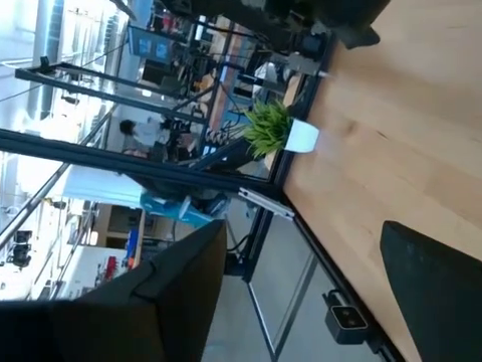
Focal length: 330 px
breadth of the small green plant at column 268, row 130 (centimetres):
10
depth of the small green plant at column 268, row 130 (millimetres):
666
